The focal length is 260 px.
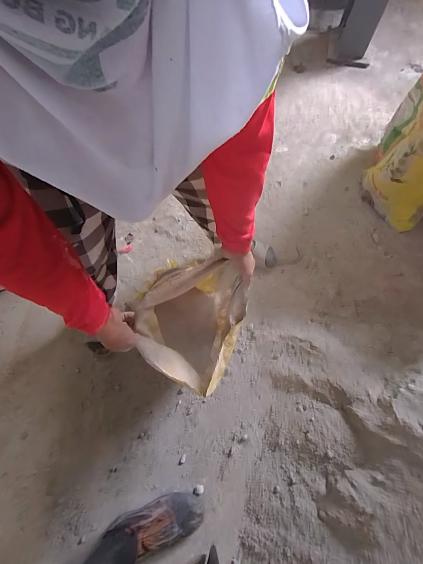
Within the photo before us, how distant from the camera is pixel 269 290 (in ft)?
3.585

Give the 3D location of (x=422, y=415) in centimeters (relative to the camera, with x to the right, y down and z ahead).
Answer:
(57.1, 36.3, 71.4)

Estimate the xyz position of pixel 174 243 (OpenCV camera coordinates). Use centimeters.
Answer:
(-16.3, -17.0, 117.6)

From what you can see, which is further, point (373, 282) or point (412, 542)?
point (373, 282)

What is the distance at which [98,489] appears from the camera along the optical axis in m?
0.838

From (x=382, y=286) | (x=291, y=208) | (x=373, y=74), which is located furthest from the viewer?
(x=373, y=74)

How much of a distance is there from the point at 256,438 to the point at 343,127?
1.618 m

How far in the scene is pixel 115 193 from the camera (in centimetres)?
27.8

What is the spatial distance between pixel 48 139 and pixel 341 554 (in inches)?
41.24

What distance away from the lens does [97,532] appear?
0.796 metres

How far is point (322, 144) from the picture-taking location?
4.580ft

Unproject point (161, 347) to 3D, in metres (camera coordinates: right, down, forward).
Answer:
(-0.118, 0.154, 0.616)

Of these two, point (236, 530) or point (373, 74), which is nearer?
point (236, 530)

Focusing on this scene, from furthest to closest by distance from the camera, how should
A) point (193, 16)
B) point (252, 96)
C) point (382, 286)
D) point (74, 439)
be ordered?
point (382, 286), point (74, 439), point (252, 96), point (193, 16)

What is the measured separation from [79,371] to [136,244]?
0.562 m

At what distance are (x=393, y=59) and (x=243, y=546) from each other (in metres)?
2.571

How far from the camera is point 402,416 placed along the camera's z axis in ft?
2.405

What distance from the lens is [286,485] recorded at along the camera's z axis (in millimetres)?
813

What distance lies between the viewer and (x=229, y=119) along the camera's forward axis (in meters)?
0.217

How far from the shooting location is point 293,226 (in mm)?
1220

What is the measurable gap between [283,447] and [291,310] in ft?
1.561

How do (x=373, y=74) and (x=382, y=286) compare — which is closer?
(x=382, y=286)

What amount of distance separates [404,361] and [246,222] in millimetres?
809
